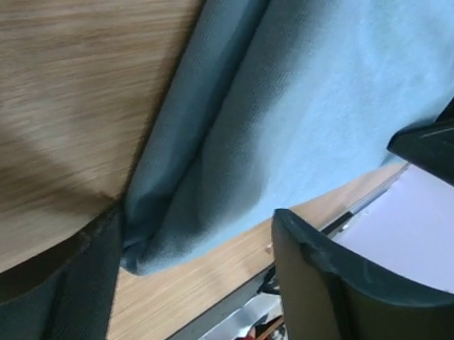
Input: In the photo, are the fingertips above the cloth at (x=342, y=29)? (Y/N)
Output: N
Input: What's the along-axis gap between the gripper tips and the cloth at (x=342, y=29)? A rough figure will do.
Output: about 1 inch
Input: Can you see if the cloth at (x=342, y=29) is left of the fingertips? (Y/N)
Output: N
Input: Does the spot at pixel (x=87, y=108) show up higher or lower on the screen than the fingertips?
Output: higher
